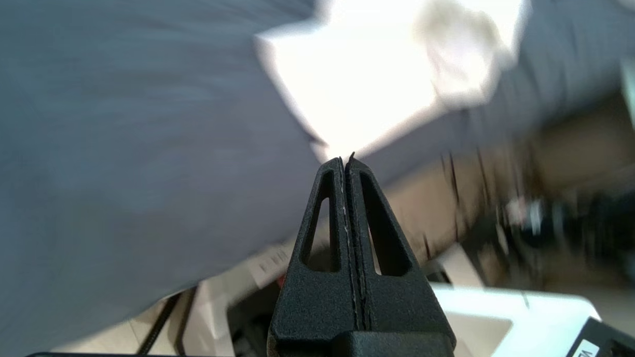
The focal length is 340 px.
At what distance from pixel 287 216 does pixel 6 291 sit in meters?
0.256

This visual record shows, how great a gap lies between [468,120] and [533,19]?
32.4cm

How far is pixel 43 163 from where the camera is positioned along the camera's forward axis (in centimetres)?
28.1

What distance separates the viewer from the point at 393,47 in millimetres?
470

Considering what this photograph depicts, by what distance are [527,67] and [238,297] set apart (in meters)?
0.762

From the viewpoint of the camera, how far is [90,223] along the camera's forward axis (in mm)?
292

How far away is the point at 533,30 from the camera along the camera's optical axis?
725 mm

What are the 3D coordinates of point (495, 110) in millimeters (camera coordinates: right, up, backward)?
(342, 130, -652)

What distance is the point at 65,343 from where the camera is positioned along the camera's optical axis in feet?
0.933

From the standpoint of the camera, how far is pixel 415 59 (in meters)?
0.491

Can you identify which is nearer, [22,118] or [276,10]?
[22,118]

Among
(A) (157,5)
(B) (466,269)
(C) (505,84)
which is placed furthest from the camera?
(C) (505,84)

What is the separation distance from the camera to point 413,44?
0.492 metres

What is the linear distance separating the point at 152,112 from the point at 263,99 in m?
0.119

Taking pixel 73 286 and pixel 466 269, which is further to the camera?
pixel 466 269

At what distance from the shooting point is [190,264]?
33.9 centimetres

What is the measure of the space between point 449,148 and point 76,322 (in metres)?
0.559

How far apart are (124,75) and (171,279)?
0.206 metres

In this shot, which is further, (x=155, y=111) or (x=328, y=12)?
(x=328, y=12)

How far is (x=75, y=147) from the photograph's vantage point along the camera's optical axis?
0.295m

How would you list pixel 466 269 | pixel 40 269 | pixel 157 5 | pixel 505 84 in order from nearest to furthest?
pixel 40 269 < pixel 157 5 < pixel 466 269 < pixel 505 84

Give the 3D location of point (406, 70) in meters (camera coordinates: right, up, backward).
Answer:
(0.126, 0.152, -0.479)

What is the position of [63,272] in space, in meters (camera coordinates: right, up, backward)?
(-0.217, -0.080, -0.282)
